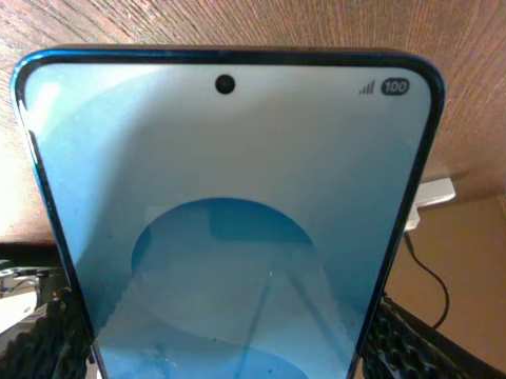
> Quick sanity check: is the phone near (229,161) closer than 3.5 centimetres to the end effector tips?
no
